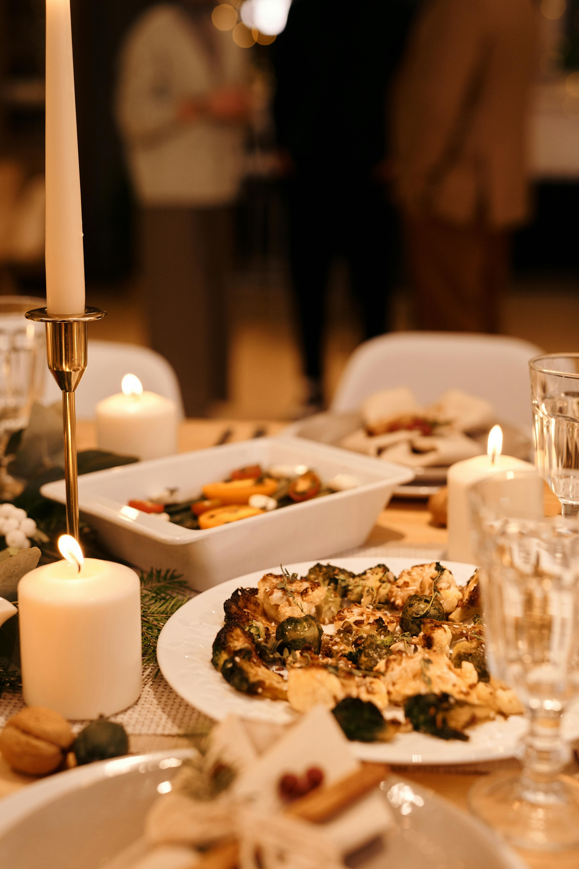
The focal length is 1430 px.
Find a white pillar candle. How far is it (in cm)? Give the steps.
Location: (81, 635)
Edge pixels: (72, 538), (84, 717)
Size in pixels = √((84 − 72)² + (717 − 538)²) = 179 px
Physical size ≈ 11.0 cm
Depth = focal length × physical size / size in pixels = 1430 × 11.0 / 179 = 87.9 cm
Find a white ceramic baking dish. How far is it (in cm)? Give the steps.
Location: (246, 534)
Edge pixels: (43, 494), (411, 479)
Size in pixels = √((411 − 43)² + (494 − 479)²) = 368 px
Physical size ≈ 29.0 cm
Depth = focal length × physical size / size in pixels = 1430 × 29.0 / 368 = 112.7 cm
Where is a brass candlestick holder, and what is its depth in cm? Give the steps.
Location: (68, 381)
Edge pixels: (66, 318), (76, 539)
Size in pixels = √((76 − 66)² + (539 − 318)²) = 221 px
Physical size ≈ 14.1 cm
Depth = focal length × physical size / size in pixels = 1430 × 14.1 / 221 = 91.2 cm
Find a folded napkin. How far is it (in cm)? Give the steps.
Location: (433, 414)
Edge pixels: (360, 410), (494, 412)
Size in pixels = √((494 − 360)² + (412 − 410)²) = 134 px
Physical size ≈ 13.8 cm
Depth = focal length × physical size / size in pixels = 1430 × 13.8 / 134 = 147.3 cm
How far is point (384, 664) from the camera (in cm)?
88.1
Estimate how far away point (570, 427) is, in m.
1.031
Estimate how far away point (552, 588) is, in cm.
77.4
